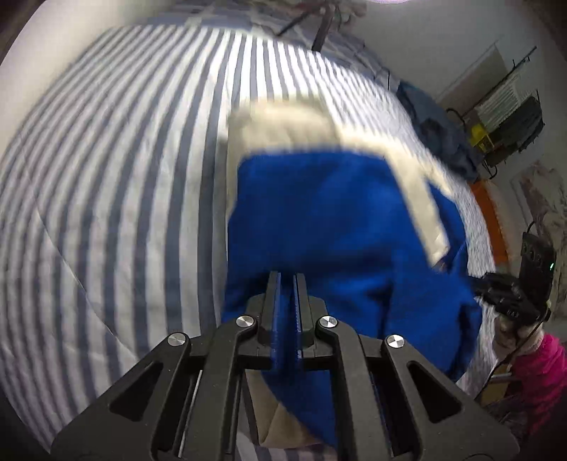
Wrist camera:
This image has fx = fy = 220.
1. Would the bed seen at column 106, row 213 be more than 8.1 cm from the camera in this shot? (yes/no)
Yes
2. I want to know how far the bed seen at column 106, row 213 is from the spot at pixel column 448, row 122.
~69.2 cm
3. Give the depth of the spot at pixel column 242, row 266 relative to the camera.
~11.5 cm
4. The spot at pixel column 222, row 125 — depth?
~18.0 cm
